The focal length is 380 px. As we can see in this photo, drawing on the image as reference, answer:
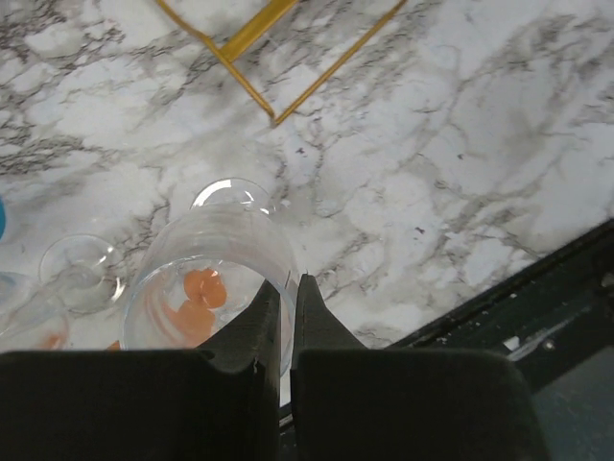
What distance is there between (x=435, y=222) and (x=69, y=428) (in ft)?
1.191

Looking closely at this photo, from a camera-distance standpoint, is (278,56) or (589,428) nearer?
(278,56)

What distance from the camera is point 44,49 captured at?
281 millimetres

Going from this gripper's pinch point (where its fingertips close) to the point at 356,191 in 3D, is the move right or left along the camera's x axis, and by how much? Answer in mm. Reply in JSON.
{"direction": "right", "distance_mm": 49}

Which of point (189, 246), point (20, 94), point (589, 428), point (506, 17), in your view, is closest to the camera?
point (189, 246)

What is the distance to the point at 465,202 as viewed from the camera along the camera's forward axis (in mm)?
366

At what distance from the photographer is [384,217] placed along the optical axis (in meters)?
0.353

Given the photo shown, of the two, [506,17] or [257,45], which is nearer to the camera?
[257,45]

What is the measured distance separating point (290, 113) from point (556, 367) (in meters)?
0.400

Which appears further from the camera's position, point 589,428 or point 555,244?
point 589,428

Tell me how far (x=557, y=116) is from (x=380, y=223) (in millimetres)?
208

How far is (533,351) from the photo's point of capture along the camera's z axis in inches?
16.13

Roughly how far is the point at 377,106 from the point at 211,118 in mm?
145

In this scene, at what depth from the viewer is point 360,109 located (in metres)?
0.332

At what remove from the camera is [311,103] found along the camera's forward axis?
0.323 m

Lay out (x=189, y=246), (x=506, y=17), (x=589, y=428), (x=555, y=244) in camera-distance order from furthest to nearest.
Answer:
(x=589, y=428) > (x=555, y=244) > (x=506, y=17) > (x=189, y=246)

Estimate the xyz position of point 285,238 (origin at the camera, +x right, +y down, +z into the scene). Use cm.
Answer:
(-2.2, 0.3, 34.0)

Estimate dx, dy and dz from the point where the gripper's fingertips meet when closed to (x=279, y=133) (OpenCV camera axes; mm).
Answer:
(-19, -106, 174)

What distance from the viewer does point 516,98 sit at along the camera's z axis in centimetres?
35.6

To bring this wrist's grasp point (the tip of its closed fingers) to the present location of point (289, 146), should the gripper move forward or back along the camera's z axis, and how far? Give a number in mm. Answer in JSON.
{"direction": "forward", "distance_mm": 177}

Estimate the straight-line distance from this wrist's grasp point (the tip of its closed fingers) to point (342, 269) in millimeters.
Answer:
210

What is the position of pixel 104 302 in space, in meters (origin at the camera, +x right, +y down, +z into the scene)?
(-0.177, 0.057, 0.321)

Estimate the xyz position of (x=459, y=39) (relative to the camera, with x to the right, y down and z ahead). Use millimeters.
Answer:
(135, -176, 336)

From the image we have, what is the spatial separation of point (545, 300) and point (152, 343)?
16.16 inches

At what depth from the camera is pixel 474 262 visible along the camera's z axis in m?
0.379

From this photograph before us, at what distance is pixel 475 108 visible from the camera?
35.0cm

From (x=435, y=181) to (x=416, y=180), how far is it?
0.019m
